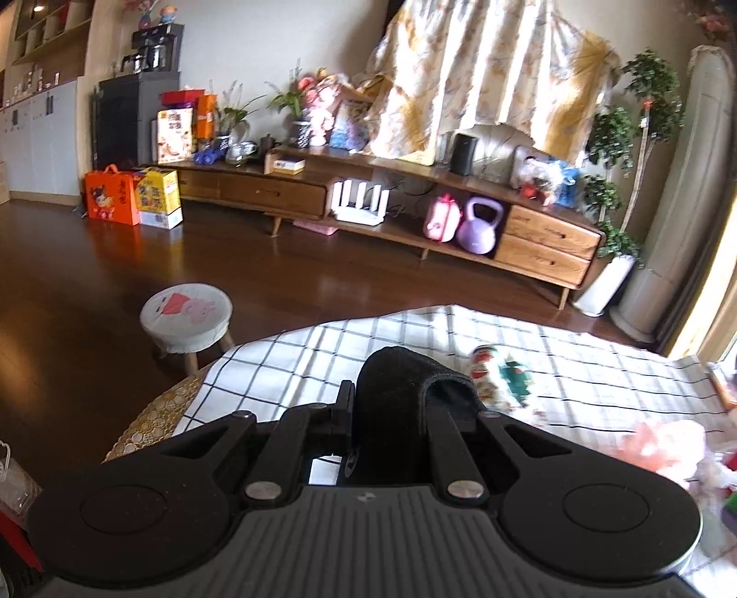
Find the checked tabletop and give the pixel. (323, 350)
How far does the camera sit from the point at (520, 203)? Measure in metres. 1.43
